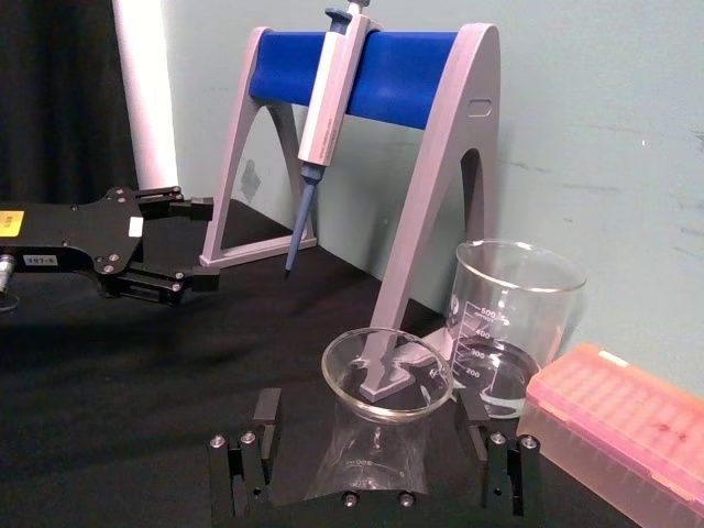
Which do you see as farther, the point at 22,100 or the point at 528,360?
the point at 22,100

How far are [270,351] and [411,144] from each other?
10.22 inches

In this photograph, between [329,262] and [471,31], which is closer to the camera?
[471,31]

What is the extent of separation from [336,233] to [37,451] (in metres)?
0.40

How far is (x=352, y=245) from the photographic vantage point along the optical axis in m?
0.57

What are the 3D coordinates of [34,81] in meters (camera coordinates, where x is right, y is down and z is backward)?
(-0.573, -0.332, -0.781)

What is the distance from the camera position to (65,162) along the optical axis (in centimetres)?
87.0

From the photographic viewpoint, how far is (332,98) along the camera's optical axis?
348mm

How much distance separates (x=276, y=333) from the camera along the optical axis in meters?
0.42

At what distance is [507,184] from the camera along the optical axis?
0.39 m

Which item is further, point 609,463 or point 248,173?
point 248,173

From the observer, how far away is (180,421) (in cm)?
30.6

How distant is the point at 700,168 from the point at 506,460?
26.3cm

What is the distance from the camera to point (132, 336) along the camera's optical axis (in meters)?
0.39

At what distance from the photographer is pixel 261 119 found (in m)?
0.69

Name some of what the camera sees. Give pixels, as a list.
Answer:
- flask [380, 451]

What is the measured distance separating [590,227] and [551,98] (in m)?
0.11

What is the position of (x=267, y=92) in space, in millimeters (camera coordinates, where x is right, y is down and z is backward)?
(-86, -180, -454)
